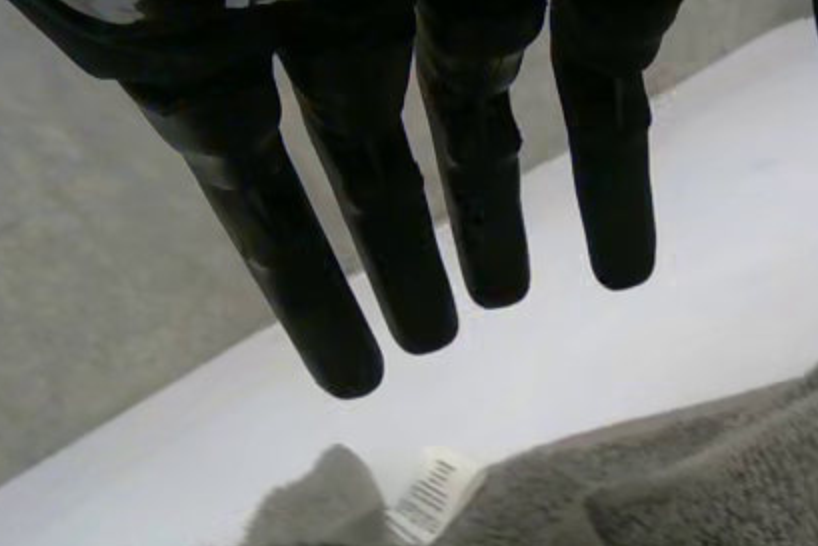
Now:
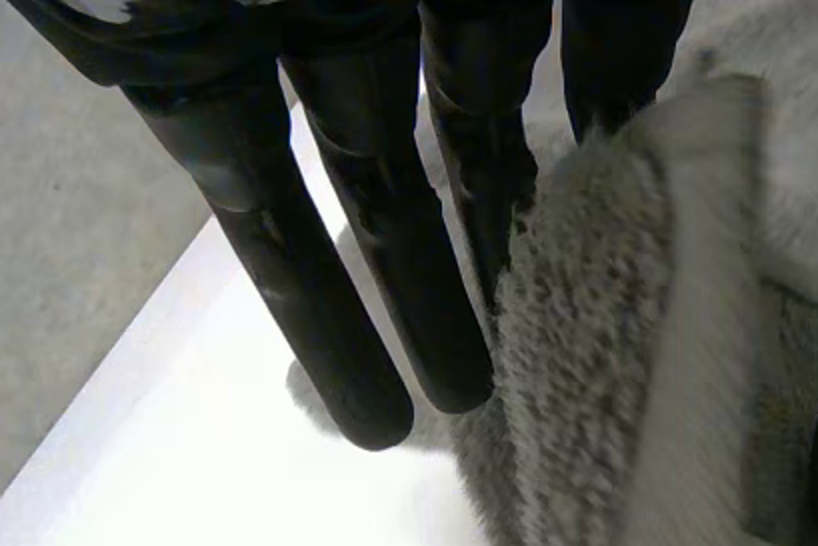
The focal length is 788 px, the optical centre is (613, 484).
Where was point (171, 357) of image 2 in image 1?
[191, 431]
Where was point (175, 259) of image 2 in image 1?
[235, 341]
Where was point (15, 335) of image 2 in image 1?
[60, 361]
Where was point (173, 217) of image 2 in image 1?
[250, 305]
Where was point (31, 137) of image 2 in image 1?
[157, 205]
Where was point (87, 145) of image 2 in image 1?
[202, 225]
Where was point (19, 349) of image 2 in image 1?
[57, 375]
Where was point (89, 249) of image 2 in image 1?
[162, 309]
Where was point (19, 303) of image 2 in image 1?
[77, 335]
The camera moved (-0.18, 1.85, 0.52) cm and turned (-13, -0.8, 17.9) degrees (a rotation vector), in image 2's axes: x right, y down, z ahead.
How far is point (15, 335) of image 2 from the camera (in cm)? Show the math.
In image 1: (60, 361)
Lens distortion: too large to triangulate
Depth ≈ 55.8 cm
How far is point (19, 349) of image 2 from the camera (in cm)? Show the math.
In image 1: (57, 375)
Lens distortion: too large to triangulate
Depth ≈ 56.2 cm
